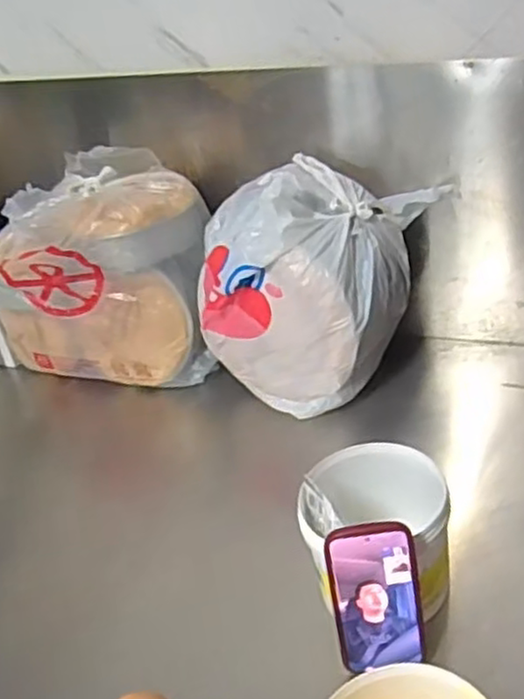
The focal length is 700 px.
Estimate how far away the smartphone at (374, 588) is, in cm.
65.9
